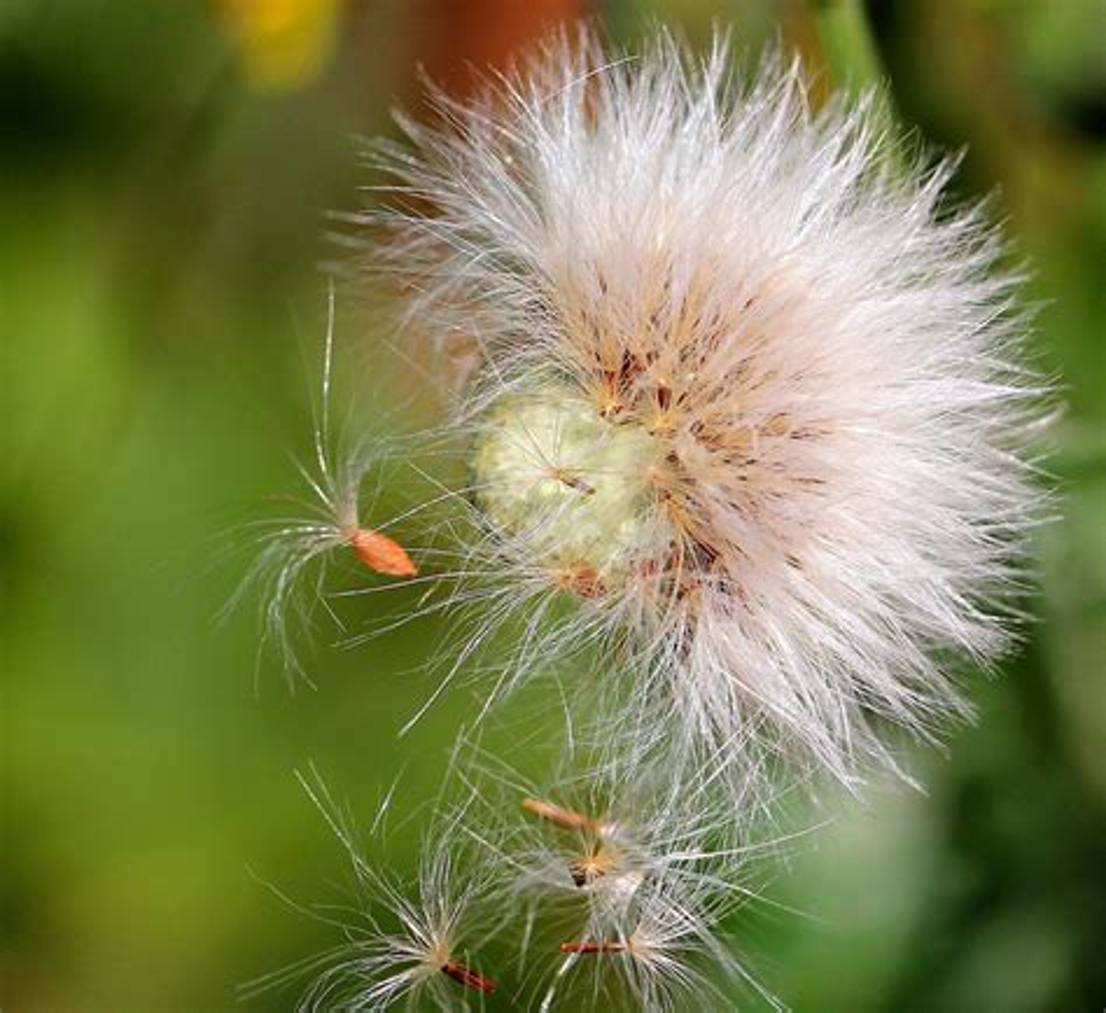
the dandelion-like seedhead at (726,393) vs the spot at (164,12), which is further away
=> spot at (164,12)
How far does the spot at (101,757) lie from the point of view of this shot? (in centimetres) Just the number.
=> 9.1
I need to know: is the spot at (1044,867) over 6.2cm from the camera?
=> yep
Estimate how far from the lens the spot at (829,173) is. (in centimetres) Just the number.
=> 7.1
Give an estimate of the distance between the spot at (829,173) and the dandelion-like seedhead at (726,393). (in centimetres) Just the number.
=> 0.9
